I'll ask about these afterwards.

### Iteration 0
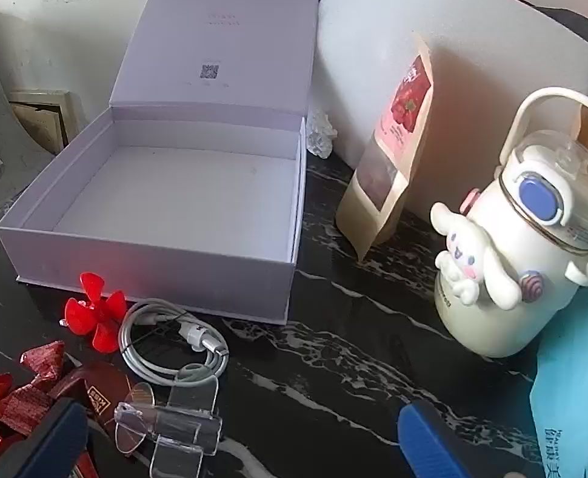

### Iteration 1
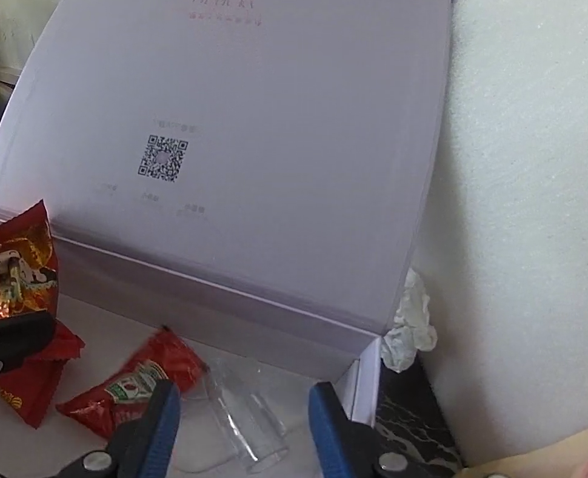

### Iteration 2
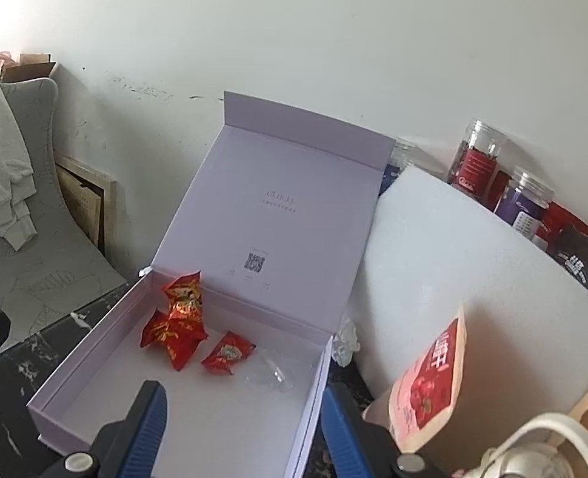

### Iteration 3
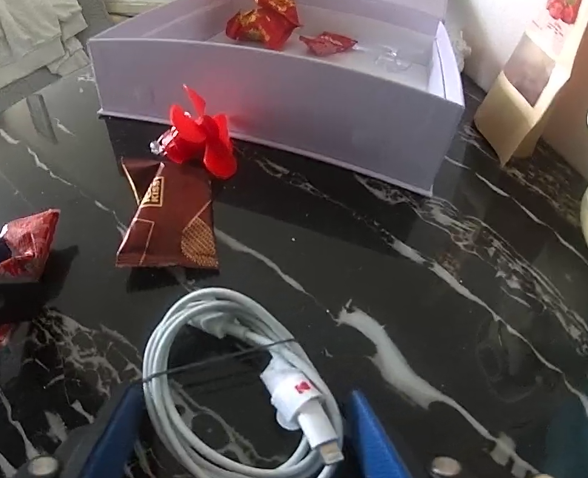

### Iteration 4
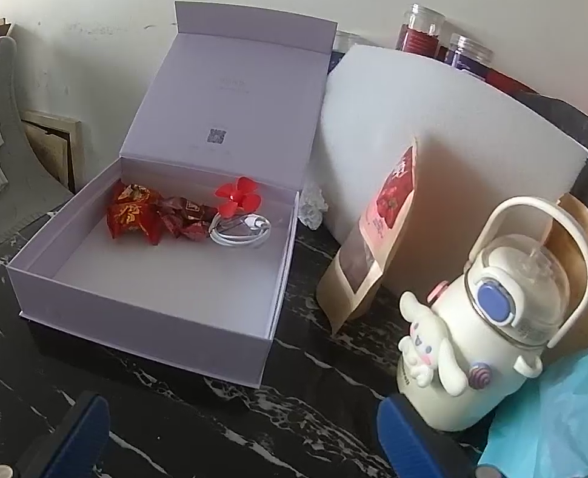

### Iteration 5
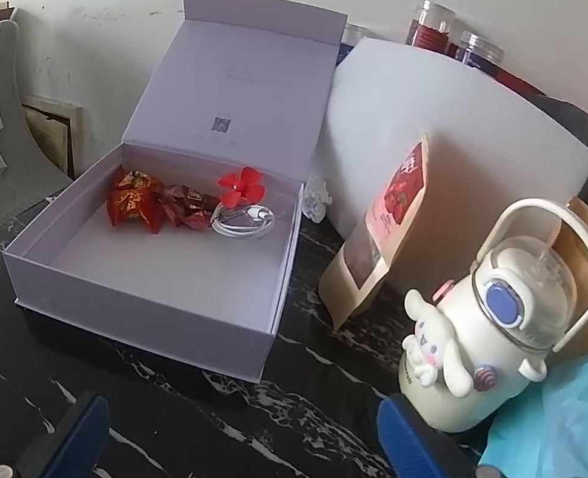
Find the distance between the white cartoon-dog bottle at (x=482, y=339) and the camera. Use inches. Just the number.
8.5

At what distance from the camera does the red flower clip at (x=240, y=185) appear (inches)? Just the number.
15.5

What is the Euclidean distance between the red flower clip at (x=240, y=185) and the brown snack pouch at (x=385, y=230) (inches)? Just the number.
6.9

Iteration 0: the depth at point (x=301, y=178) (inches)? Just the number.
11.6

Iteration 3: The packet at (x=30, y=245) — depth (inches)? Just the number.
5.1

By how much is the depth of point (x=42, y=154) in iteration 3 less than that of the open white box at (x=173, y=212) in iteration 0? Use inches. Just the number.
5.0

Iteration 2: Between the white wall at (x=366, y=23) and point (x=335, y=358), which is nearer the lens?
point (x=335, y=358)

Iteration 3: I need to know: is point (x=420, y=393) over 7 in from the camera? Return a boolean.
false

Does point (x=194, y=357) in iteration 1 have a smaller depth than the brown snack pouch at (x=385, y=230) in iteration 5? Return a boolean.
true

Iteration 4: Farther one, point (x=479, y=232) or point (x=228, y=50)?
point (x=228, y=50)

